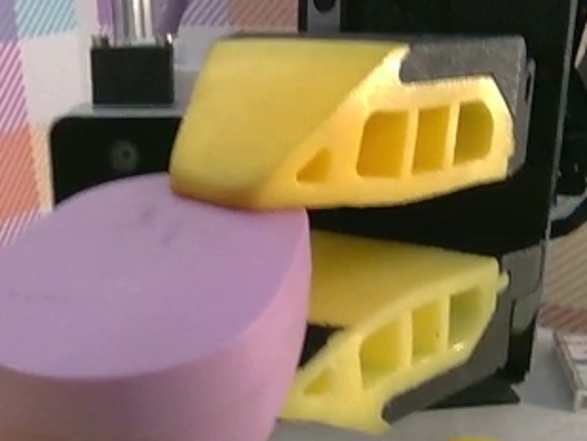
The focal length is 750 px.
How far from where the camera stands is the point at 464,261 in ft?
0.492

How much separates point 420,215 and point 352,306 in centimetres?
5.0

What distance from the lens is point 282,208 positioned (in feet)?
0.352

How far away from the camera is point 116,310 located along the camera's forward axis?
0.083 m

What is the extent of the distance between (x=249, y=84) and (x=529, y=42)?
0.066m

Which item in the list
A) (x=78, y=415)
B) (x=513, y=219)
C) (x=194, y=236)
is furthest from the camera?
(x=513, y=219)

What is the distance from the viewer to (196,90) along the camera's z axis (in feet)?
0.384

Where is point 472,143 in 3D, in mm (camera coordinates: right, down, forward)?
(31, -14, 136)

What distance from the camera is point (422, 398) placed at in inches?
5.61

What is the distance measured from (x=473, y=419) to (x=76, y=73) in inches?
21.27

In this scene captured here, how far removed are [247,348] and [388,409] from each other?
6.0 centimetres

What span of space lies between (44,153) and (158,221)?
72.4 cm

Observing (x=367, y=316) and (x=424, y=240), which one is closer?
(x=367, y=316)

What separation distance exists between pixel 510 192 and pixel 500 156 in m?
0.025

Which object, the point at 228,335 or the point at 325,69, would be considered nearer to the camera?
the point at 228,335

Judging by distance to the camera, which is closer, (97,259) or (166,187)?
(97,259)

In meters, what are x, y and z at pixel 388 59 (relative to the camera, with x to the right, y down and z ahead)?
(0.014, -0.024, 0.113)

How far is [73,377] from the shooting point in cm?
7.4

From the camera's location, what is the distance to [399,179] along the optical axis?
12.1 centimetres

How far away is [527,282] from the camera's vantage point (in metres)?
0.163

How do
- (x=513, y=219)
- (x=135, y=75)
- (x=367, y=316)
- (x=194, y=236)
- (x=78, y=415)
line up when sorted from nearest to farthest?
1. (x=78, y=415)
2. (x=194, y=236)
3. (x=367, y=316)
4. (x=513, y=219)
5. (x=135, y=75)

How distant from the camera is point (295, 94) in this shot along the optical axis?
111mm

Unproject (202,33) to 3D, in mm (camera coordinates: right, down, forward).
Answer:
(-105, -214, 843)
